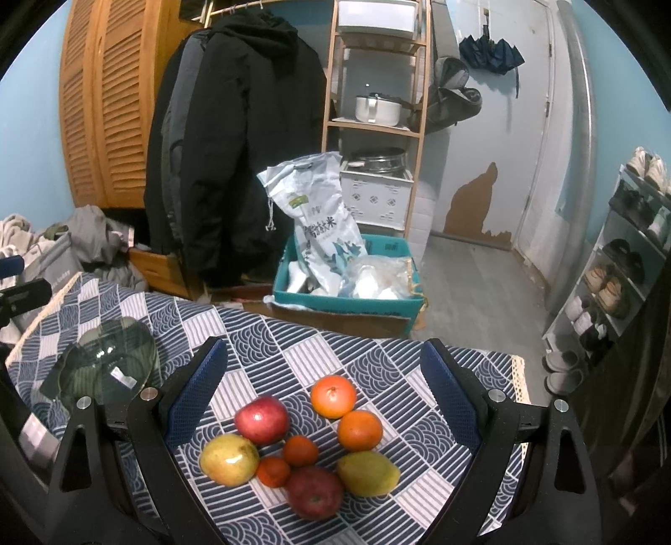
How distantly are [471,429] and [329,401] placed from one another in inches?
11.42

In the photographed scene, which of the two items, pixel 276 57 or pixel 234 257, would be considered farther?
pixel 234 257

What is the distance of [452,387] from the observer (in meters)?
0.078

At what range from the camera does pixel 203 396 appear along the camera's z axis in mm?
85

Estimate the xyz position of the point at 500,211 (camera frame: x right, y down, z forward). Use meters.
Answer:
(1.177, -0.403, 1.409)

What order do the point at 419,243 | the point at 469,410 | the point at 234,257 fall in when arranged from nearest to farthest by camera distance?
the point at 469,410 < the point at 234,257 < the point at 419,243

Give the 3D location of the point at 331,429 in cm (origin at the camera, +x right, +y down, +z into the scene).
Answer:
(1.1, 23.1, 32.9)

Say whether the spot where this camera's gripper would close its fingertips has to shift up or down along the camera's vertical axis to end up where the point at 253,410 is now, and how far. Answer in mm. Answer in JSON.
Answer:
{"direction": "down", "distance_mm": 133}

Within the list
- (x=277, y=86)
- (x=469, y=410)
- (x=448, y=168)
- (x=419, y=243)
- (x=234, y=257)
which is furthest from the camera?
(x=448, y=168)

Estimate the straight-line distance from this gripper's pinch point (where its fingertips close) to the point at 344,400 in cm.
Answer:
23.7

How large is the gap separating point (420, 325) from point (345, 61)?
3.638 feet

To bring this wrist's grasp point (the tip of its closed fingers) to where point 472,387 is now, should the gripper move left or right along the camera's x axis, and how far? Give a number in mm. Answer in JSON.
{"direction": "right", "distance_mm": 50}

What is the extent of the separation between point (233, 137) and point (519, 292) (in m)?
1.543

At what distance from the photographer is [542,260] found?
123.1 cm

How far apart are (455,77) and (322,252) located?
0.708 meters

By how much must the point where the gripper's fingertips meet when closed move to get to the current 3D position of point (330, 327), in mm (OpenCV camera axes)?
(13, 99, 489)

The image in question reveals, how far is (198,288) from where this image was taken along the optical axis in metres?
1.005

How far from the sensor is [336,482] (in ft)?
0.735

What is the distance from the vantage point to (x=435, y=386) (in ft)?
0.298

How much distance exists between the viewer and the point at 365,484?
22.5 cm

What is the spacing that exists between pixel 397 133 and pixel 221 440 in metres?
0.813

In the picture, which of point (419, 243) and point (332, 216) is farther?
point (419, 243)

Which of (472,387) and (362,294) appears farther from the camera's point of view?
(362,294)

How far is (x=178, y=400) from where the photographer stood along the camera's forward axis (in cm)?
6.8

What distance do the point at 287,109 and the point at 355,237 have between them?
0.416m

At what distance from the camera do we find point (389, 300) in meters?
0.567

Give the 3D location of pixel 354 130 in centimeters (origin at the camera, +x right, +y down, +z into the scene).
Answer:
(11.6, -54.5, 89.3)
